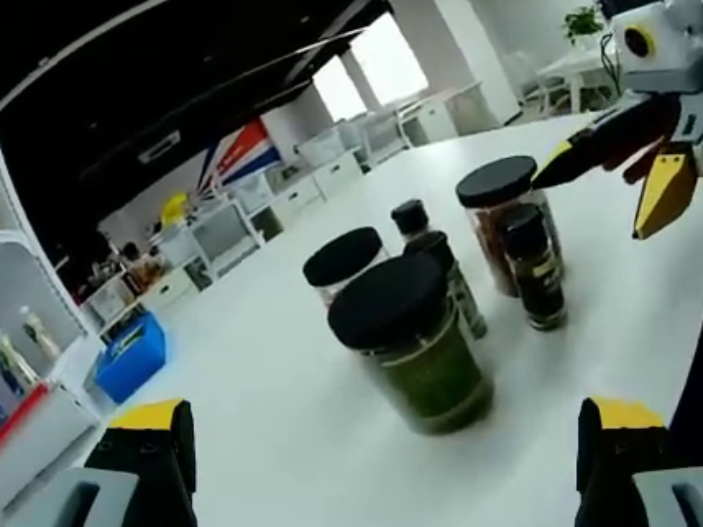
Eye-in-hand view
[request] Straight-line distance, the green-filled jar at <409, 345> to point <196, 227> in meters? Roughly is fine.
[reply] About 2.4m
[request] Could you tell me how far apart the brown-filled jar at <505, 220> and the white desk at <291, 494> really are in meters? Roughly is fine.
[reply] About 0.3m
[request] Please determine how far apart point <508, 196> and point <441, 86> are. [meters] Roughly is fine.
[reply] About 4.6m
[request] What depth would a depth sensor at the camera report for the green-filled jar at <409, 345> in meters? Roughly is fine.
[reply] About 0.2m
